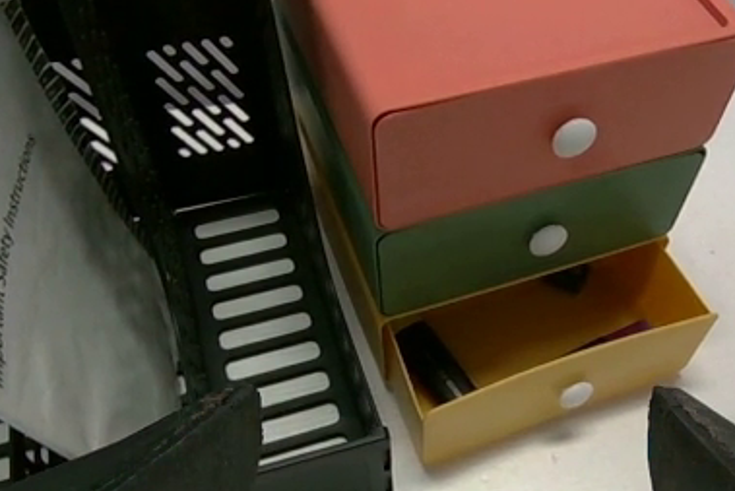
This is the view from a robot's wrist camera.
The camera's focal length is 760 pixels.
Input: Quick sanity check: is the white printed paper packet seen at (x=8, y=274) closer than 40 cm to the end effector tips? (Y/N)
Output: Y.
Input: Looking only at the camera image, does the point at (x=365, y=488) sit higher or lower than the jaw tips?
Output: Lower.
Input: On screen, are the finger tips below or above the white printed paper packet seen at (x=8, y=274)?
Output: Below.
